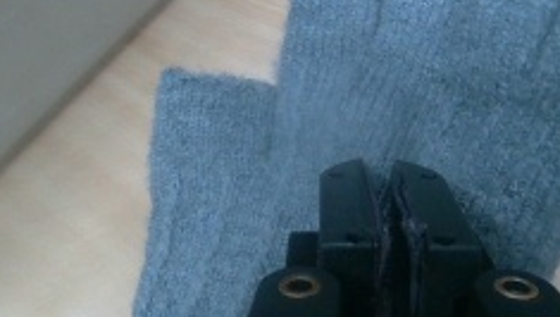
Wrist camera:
In camera coordinates, the spot at 422,265 has a depth of 2.8 inches.
Going straight from the spot at 44,294 to the spot at 544,179 covers 6.7 inches.
Of the spot at 44,32 and the spot at 432,160, the camera is closer to the spot at 432,160.
Measured from the camera, the spot at 44,294 is 7.6 inches away.
The range from the camera to the spot at 260,15 is 9.4 inches.
From the viewpoint of this photo, the spot at 544,179 is 4.4 inches away.
The spot at 470,284 has a depth from the camera of 2.7 inches.
The actual distance between the spot at 422,265 and the spot at 44,32 is close to 7.1 inches.
